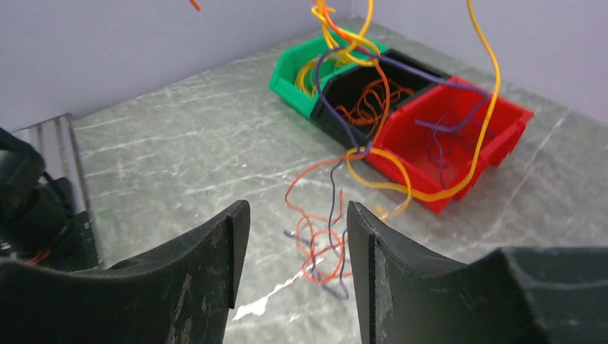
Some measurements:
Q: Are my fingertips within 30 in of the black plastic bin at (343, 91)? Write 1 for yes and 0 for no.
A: 1
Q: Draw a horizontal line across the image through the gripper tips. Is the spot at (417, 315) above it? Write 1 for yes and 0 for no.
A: 0
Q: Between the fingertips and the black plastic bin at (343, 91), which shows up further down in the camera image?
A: the fingertips
